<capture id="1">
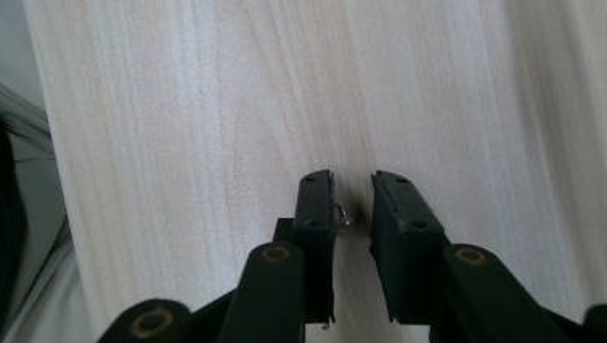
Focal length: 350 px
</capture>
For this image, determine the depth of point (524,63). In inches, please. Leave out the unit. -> 4.2
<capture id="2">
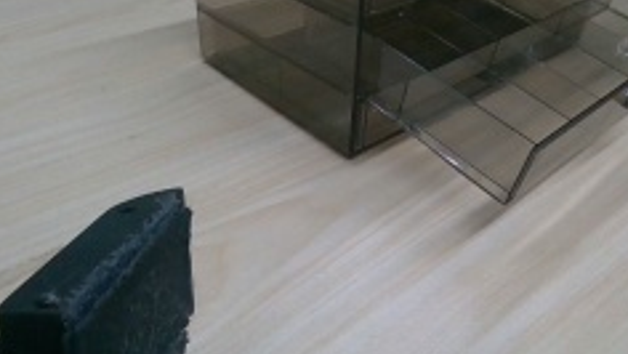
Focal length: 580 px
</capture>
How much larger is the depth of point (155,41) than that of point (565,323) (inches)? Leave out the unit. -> 6.5
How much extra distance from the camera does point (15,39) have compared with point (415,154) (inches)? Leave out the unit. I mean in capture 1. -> 4.2
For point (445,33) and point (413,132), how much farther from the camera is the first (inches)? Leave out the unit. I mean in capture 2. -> 1.6
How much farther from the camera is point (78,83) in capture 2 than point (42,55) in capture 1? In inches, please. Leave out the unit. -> 8.7
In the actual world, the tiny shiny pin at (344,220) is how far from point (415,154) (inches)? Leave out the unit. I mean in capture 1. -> 1.2
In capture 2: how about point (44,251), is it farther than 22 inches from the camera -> nope
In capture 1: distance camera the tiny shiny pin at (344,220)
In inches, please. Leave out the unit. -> 4.4
